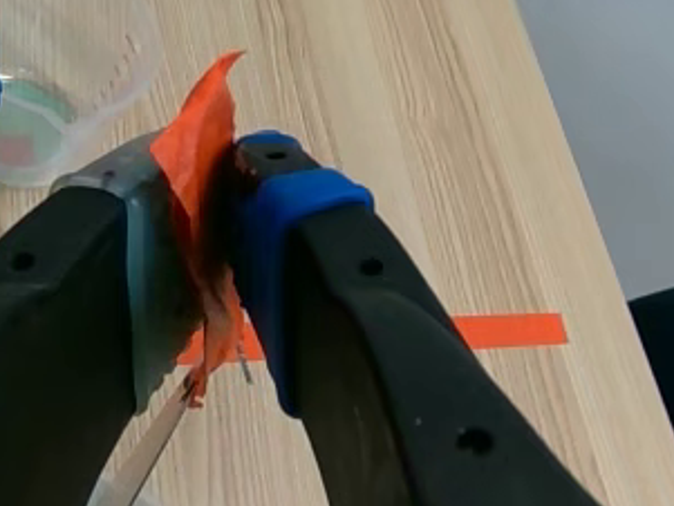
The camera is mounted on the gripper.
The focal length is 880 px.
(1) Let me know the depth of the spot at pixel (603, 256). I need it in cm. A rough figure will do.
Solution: Roughly 61 cm
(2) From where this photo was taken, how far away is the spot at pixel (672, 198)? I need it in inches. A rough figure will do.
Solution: Roughly 47 in
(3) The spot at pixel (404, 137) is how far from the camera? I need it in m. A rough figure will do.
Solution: Roughly 0.56 m
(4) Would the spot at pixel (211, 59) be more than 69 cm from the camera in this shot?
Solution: No
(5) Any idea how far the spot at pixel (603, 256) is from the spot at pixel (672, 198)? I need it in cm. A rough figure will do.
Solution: Roughly 65 cm
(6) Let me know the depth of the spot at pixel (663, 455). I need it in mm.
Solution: Roughly 557 mm
